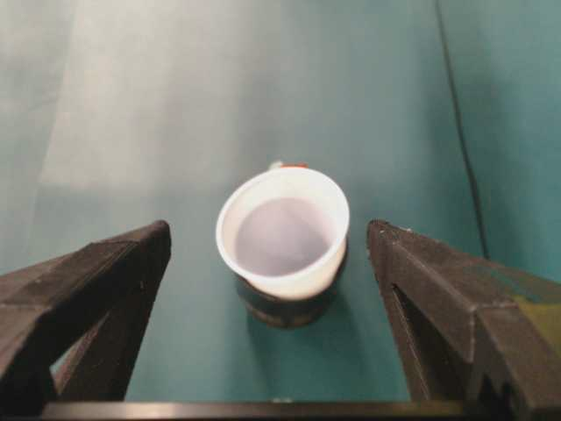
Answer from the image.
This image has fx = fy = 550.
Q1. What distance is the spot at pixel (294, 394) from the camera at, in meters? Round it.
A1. About 0.35 m

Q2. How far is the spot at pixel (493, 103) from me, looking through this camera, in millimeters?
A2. About 476 mm

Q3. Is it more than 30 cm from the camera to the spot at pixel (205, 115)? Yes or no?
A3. Yes

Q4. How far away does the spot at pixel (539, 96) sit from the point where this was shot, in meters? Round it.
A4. About 0.48 m

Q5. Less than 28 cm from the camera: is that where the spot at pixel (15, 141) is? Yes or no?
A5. No

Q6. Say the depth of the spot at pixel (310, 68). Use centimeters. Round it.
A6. About 49 cm

